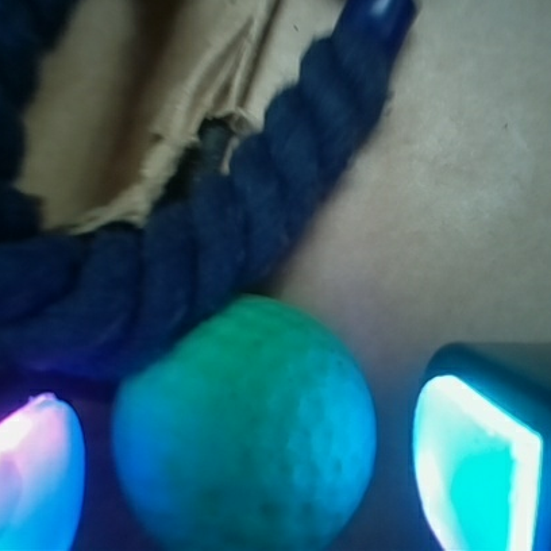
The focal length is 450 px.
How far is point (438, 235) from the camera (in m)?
0.081
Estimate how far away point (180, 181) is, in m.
0.075
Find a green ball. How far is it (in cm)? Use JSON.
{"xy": [243, 432], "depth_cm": 5.7}
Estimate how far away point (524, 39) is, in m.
0.077
